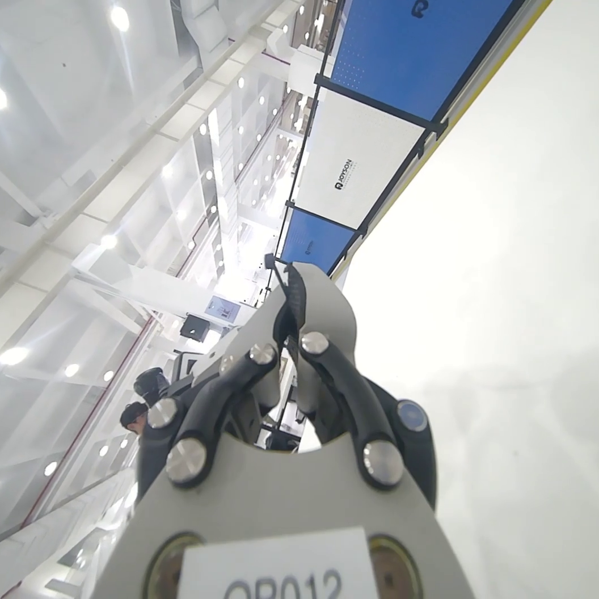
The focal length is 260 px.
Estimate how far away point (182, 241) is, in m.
5.199
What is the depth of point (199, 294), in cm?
368.3
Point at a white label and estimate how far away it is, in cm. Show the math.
Position in the image: (328, 564)
Edges: (182, 563), (370, 563)
Apparent size = 370 - 182 = 188 px
True size ≈ 3.4 cm
Depth = focal length * true size / apparent size = 260 * 3.4 / 188 = 4.7 cm
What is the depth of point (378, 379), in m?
0.327
